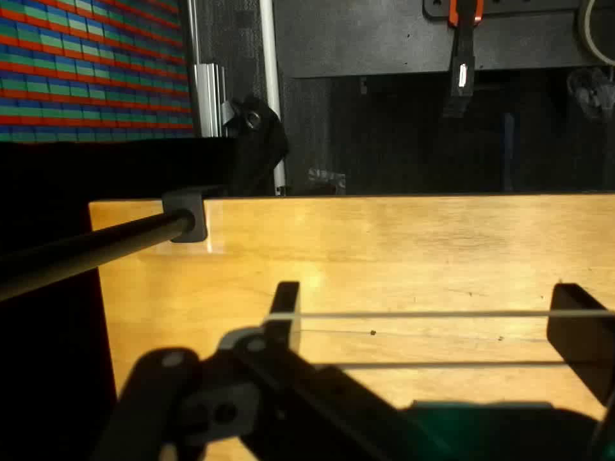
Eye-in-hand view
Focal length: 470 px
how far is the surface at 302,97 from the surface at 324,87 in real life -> Around 6.5 centimeters.
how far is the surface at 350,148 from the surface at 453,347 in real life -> Around 83.3 centimeters.
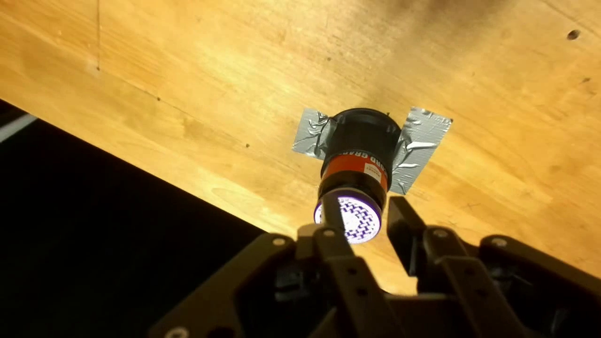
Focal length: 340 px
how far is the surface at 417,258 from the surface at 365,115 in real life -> Around 28.8 centimeters.
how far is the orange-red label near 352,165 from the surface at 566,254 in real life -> Around 34.9 centimeters.
